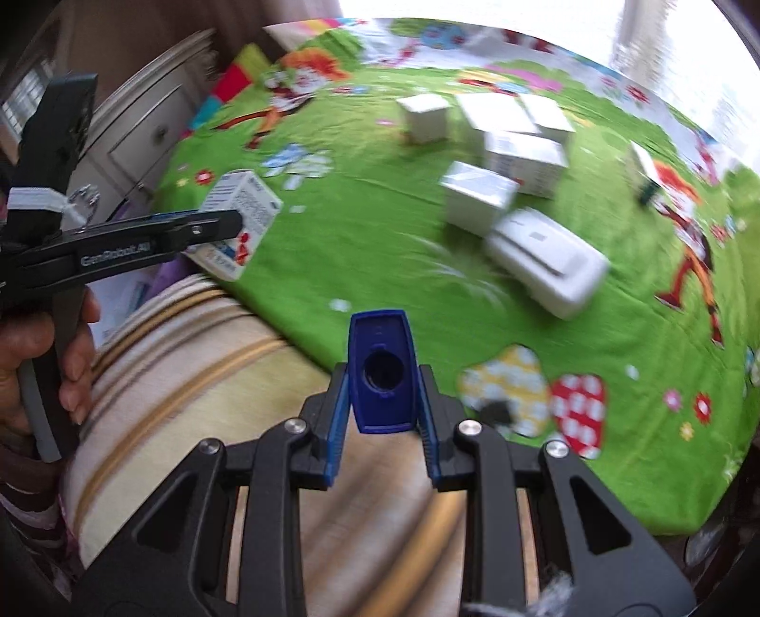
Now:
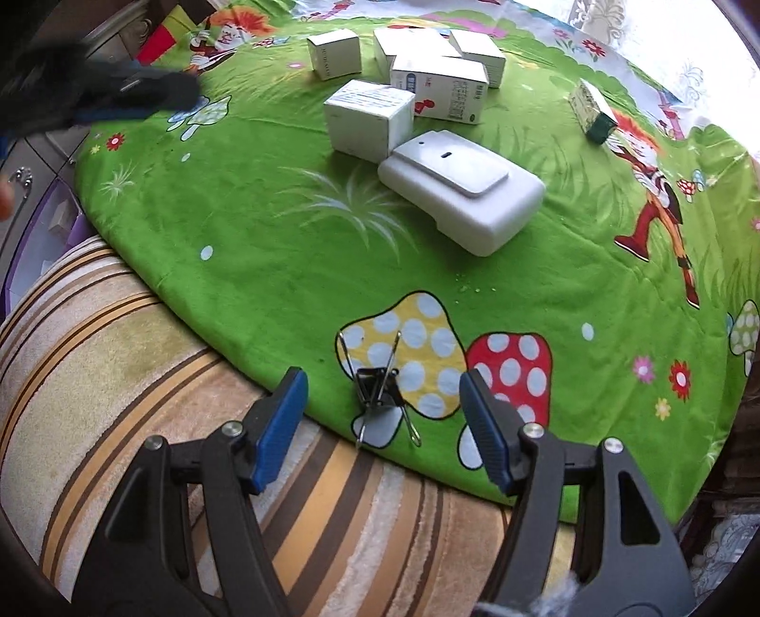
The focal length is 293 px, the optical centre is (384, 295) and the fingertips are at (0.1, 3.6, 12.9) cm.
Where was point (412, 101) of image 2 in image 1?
[510, 188]
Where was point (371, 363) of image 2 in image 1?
[485, 398]
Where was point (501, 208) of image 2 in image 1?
[578, 283]
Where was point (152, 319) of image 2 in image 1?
[289, 360]
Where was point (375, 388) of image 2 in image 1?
[486, 415]
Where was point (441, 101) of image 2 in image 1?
[527, 180]
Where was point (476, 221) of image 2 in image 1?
[560, 293]
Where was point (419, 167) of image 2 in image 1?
[518, 246]
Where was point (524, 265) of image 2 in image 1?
[589, 323]
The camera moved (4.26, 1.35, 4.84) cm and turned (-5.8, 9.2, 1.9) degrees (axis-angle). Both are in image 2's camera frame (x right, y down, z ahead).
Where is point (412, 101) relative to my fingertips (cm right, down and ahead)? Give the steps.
In image 1: (510, 188)
Lens distortion: too large to triangulate
Depth by eye: about 14.5 cm
Right of the camera: about 1.6 cm
Down from the camera: about -11.5 cm
Offset = (right, down, depth) - fingertips = (1.6, -11.5, 14.5) - (0.1, 3.6, 12.9) = (1.5, -15.1, 1.6) cm
If I closed now, would that point be between the fingertips? no
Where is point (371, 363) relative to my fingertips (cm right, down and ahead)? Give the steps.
In image 1: (485, 398)
Lens distortion: too large to triangulate
Depth by eye: about 13.3 cm
Right of the camera = (x - centre x) * depth / focal length = (371 - 384) * 13.3 / 293 = -0.6 cm
Down from the camera = (y - centre y) * depth / focal length = (363 - 295) * 13.3 / 293 = 3.1 cm
Offset = (right, down, depth) - fingertips = (-0.6, 3.1, 13.3) - (0.1, 3.6, 12.9) = (-0.7, -0.5, 0.4) cm
If I closed now, would that point be between the fingertips? yes
